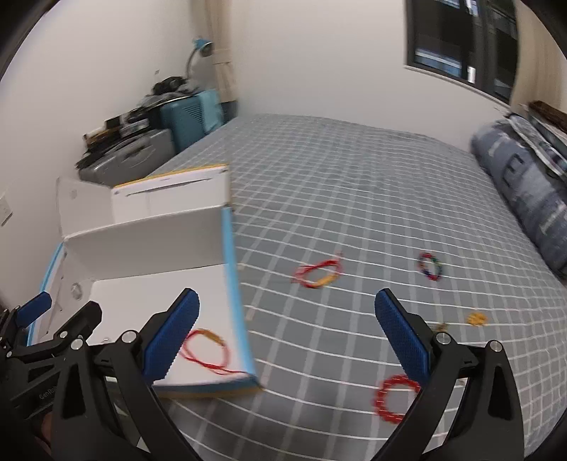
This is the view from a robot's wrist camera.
Question: What's the z-distance of the surface at column 144, row 111 from the camera?
Answer: 29.6 inches.

Question: What's the z-distance of the surface at column 398, row 266 from the camera?
Answer: 14.6 inches.

Question: What's the z-distance of the surface at column 191, row 134 from the camera?
Answer: 37.1 inches.

